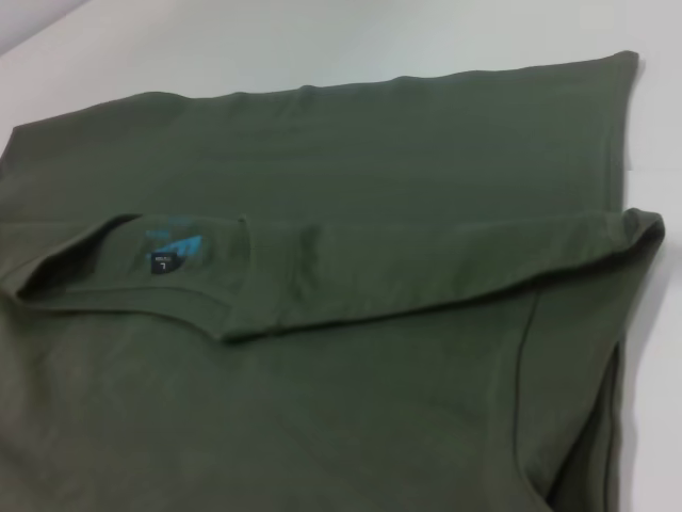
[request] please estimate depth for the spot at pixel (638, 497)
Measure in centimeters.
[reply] The spot at pixel (638, 497) lies at roughly 22.2 centimeters from the camera.
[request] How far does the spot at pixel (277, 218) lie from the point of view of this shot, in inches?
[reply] From where the picture was taken, the spot at pixel (277, 218) is about 16.2 inches away.
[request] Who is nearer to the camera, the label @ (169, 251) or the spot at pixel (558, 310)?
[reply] Comparing the label @ (169, 251) with the spot at pixel (558, 310), the nearer to the camera is the spot at pixel (558, 310).
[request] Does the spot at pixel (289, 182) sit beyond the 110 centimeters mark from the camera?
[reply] No
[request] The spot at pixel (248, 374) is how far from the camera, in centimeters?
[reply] From where the picture was taken, the spot at pixel (248, 374) is about 30.8 centimeters away.
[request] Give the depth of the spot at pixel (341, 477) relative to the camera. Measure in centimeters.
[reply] The spot at pixel (341, 477) lies at roughly 25.3 centimeters from the camera.
